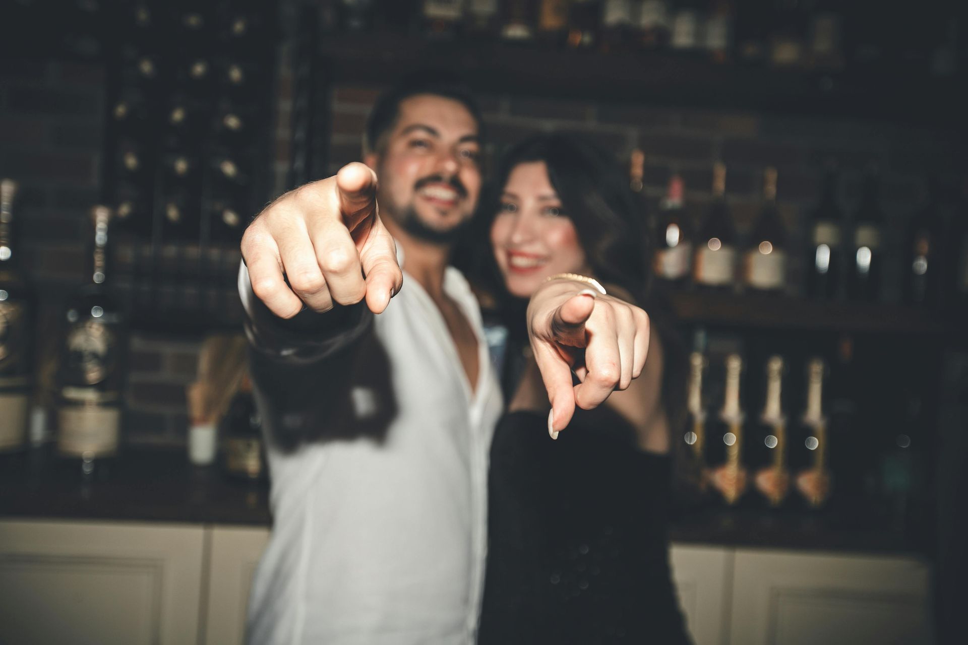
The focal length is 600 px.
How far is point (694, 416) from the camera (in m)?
1.473
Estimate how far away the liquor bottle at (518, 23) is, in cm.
146.6
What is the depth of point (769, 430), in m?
1.450
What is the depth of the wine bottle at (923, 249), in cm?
160.3
